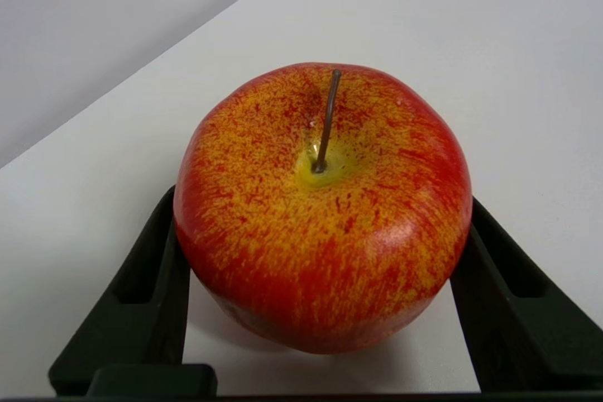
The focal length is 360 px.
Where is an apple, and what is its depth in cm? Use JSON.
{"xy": [322, 207], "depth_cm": 7.4}
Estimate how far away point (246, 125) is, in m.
0.085
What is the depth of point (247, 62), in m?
0.220
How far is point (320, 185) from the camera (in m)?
0.079
